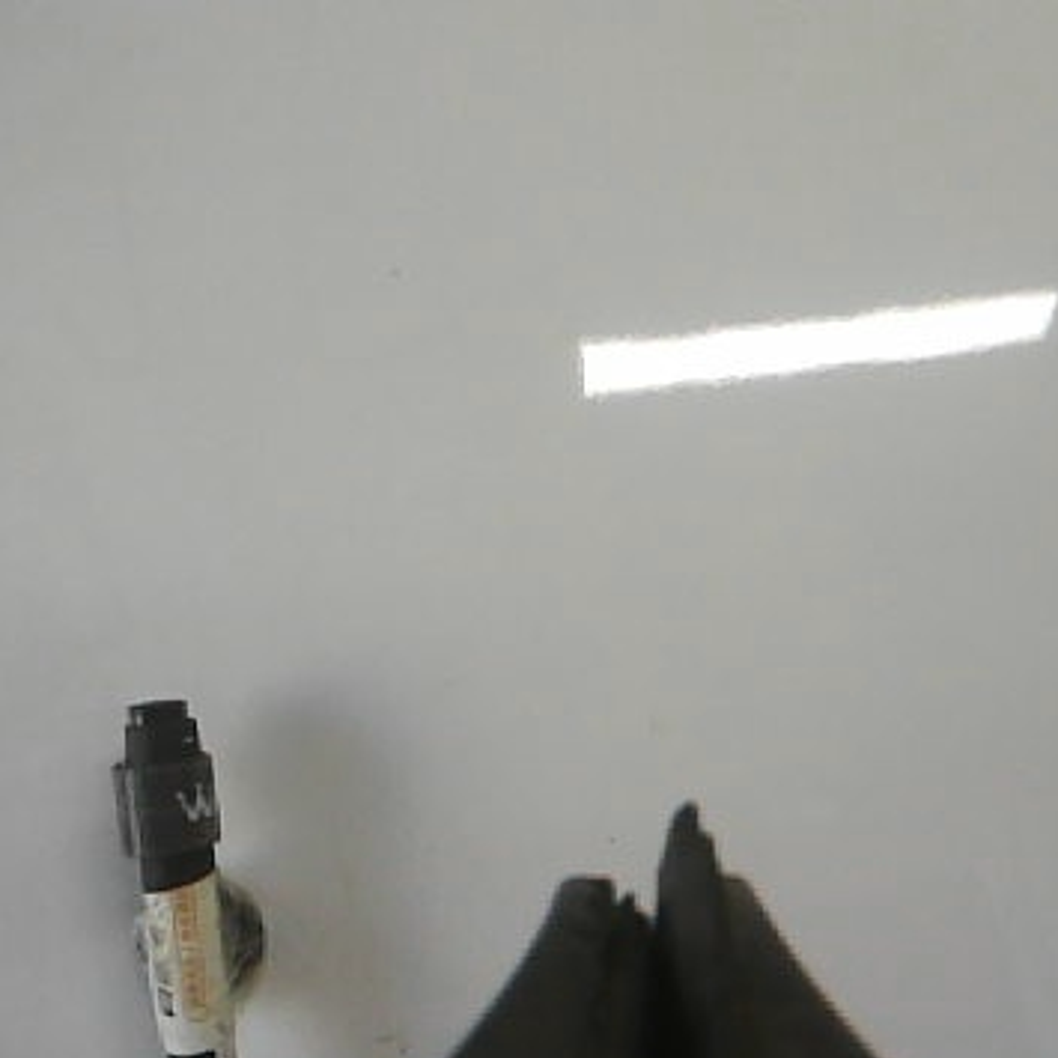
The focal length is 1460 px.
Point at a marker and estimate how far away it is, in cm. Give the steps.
Position in the image: (165, 806)
Opposite edges: (150, 979), (226, 968)
Size in pixels = sqrt((226 - 150)^2 + (979 - 968)^2) = 77 px
True size ≈ 1.7 cm
Distance = focal length * true size / size in pixels = 1460 * 1.7 / 77 = 32.2 cm
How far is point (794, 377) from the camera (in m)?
0.358
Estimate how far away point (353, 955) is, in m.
0.363
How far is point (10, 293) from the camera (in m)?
0.335
